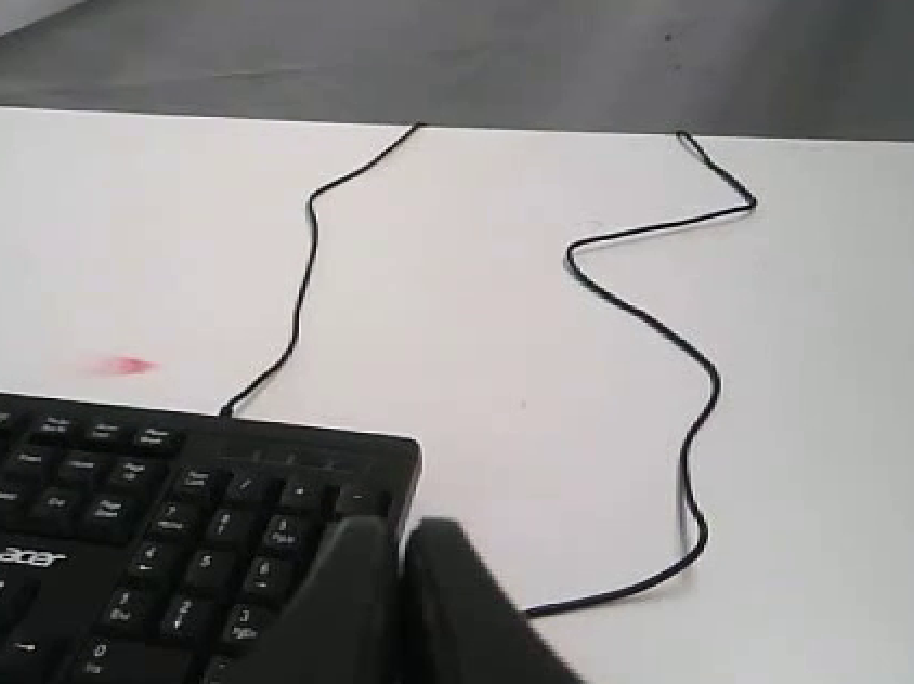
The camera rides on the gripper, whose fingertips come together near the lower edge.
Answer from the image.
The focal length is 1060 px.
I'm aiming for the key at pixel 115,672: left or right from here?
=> left
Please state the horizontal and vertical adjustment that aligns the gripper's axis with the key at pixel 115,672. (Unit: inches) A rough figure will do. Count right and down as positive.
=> [-3, 4]
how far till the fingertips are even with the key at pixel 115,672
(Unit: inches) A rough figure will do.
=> 6
